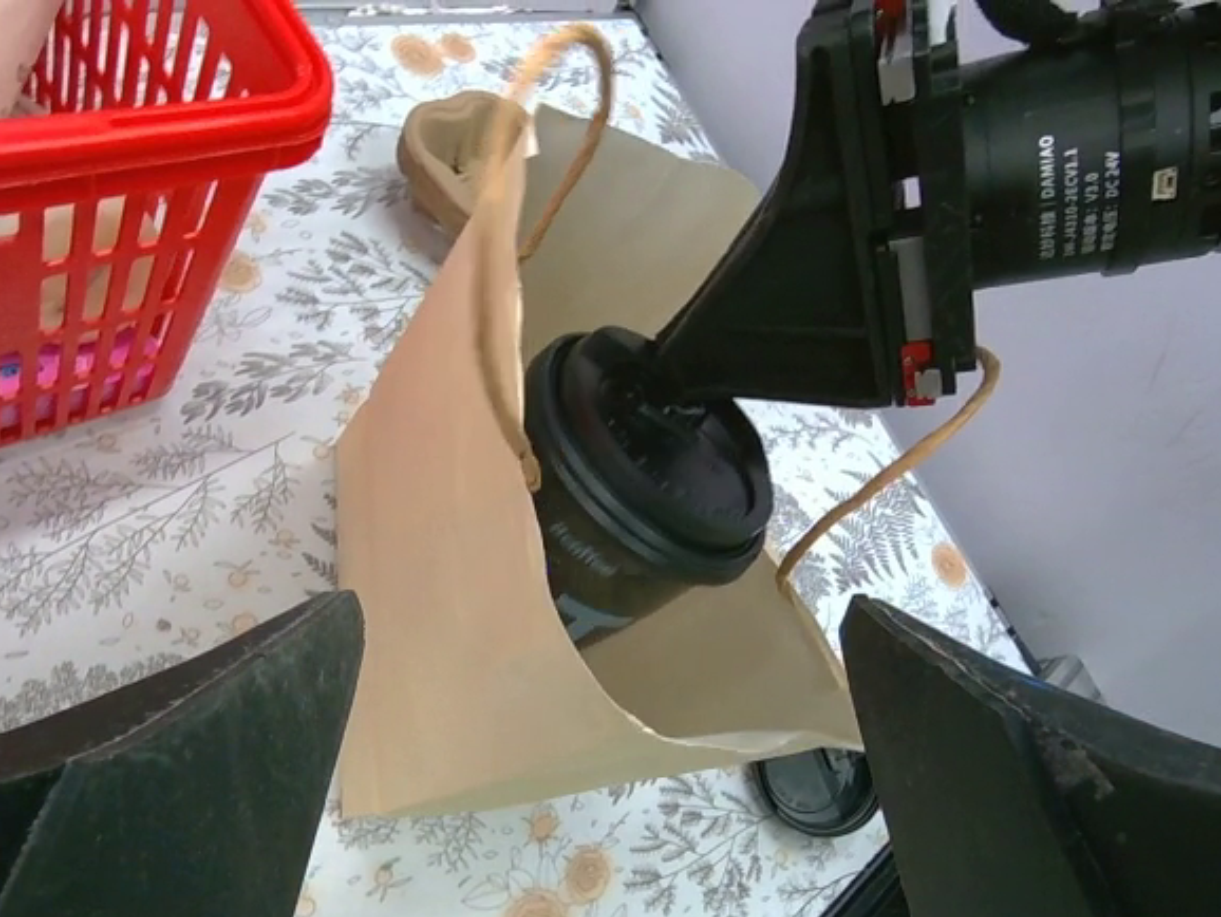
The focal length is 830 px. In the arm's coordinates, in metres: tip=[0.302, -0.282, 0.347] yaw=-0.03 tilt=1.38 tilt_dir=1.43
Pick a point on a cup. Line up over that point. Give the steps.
Cup: at (649, 497)
Where the gripper would land: (276, 814)
Offset right in the picture ≈ 0.039 m
Offset up in the picture ≈ 0.056 m
Picture right, in the arm's axes = (cos(yaw), sin(yaw)) = (cos(-0.03), sin(-0.03)) = (1.000, -0.030)
Picture up, in the arm's axes = (-sin(yaw), cos(yaw)) = (0.030, 1.000)
Move = offset right * picture right + offset up * picture up = 0.039 * (1.000, -0.030) + 0.056 * (0.030, 1.000) = (0.041, 0.055) m
New position = tip + move = (0.302, -0.282) + (0.041, 0.055) = (0.343, -0.227) m
Length of the move = sqrt(0.041^2 + 0.055^2) = 0.069 m
Lined up before the move (within 0.02 m)? 0.069 >= 0.02, so no
